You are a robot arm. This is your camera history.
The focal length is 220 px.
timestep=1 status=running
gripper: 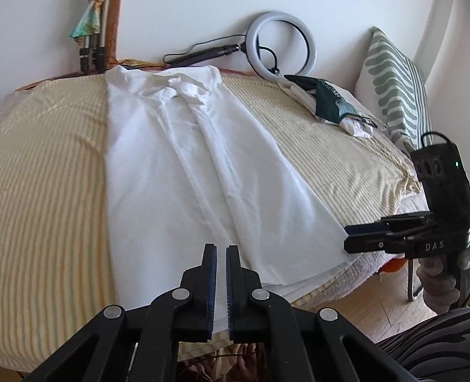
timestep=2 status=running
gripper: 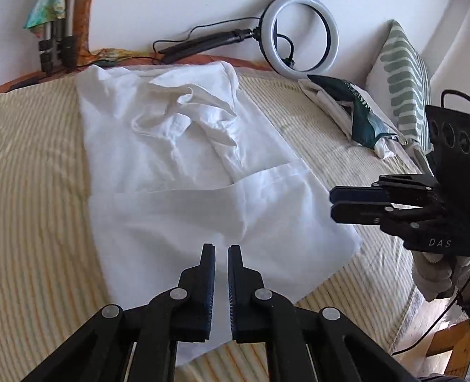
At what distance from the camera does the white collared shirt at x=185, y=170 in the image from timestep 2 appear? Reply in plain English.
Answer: I'd say 0.204 m.
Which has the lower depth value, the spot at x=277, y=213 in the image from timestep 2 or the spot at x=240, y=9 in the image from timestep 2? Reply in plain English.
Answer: It's the spot at x=277, y=213 in the image from timestep 2.
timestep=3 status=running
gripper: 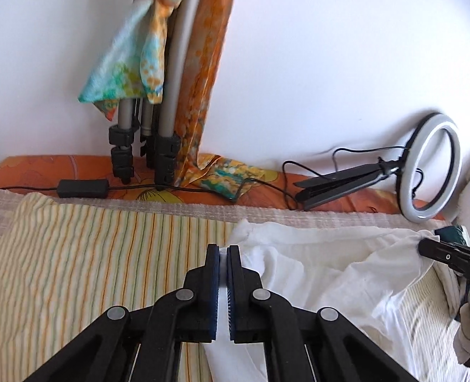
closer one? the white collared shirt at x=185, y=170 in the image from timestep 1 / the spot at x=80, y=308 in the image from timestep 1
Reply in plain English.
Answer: The spot at x=80, y=308 in the image from timestep 1 is in front.
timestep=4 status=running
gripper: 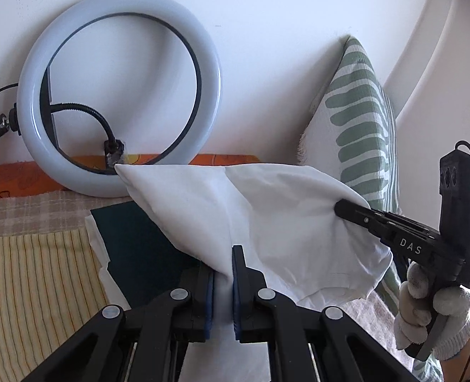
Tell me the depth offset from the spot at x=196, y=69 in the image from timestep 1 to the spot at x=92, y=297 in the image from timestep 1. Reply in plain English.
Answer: Approximately -0.308 m.
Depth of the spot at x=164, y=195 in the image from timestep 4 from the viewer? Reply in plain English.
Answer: Approximately 0.114 m.
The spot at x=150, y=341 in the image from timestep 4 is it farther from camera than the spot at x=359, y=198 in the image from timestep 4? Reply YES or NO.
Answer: NO.
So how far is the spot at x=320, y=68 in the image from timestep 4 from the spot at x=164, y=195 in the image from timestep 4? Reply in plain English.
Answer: Best guess: 0.491 m.
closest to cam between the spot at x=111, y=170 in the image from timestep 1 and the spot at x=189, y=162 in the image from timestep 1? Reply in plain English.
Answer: The spot at x=111, y=170 in the image from timestep 1 is nearer.
